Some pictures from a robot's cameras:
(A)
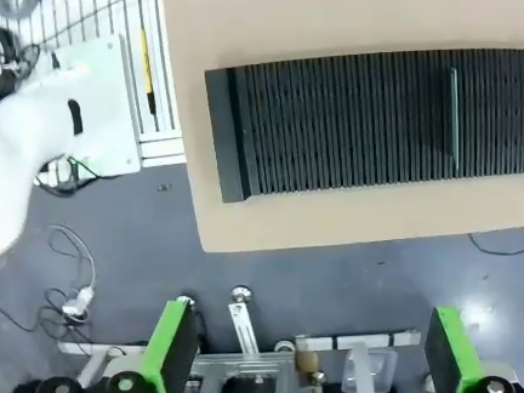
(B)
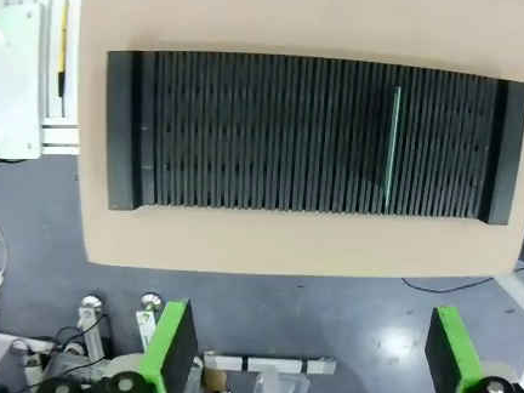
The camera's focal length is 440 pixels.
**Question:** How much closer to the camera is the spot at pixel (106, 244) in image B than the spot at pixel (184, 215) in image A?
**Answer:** 110.4 cm

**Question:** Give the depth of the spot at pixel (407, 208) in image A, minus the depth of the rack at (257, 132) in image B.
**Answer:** 12.2 cm

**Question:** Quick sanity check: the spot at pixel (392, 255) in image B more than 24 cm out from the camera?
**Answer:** Yes

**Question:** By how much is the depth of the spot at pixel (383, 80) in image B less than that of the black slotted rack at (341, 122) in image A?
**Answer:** 9.3 cm

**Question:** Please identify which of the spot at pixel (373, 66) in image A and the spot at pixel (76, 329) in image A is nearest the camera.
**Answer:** The spot at pixel (373, 66) in image A

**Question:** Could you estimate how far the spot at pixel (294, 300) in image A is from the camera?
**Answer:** 169.1 cm

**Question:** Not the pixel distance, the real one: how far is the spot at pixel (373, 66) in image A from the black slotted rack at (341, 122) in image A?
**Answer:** 8.5 cm

